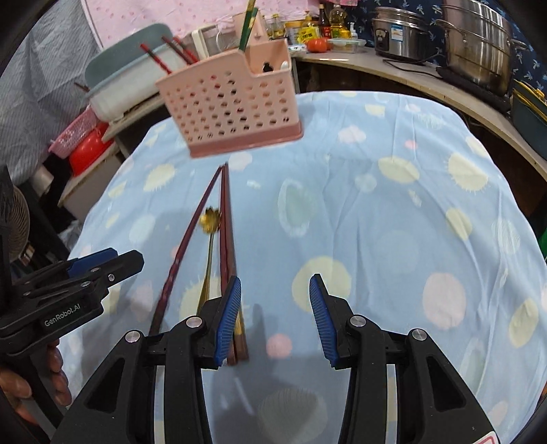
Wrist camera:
Q: Give me the range from the camera to the spot at pixel (259, 408). Roughly is fine. Tell me briefly.
A: It's roughly 11 centimetres from the lens.
Q: Along the viewing direction, how far away is the spot at pixel (390, 249)? Roughly is fine. Tell me briefly.
A: The spot at pixel (390, 249) sits about 16 centimetres away.
Q: How far into the scene is the spot at pixel (306, 139), counting from the camera? Roughly is fine. Tell me briefly.
A: It's roughly 28 centimetres from the lens.
